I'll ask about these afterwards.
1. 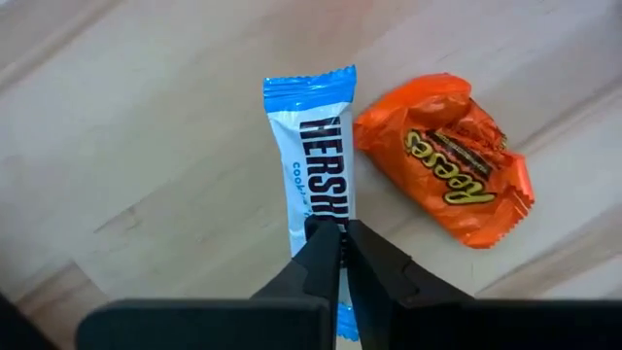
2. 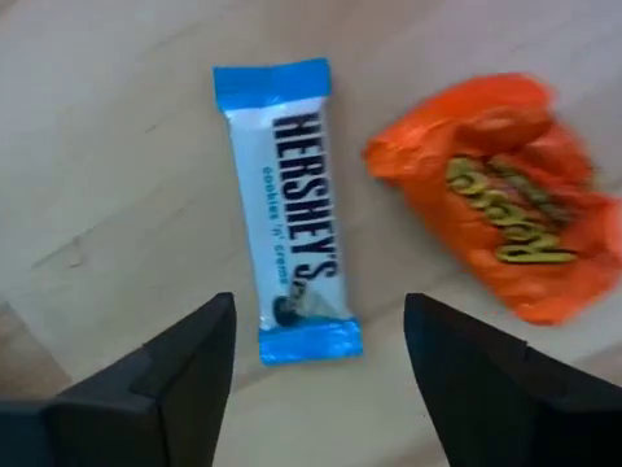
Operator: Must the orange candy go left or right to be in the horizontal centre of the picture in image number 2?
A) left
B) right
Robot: A
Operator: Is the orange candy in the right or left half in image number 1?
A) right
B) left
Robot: A
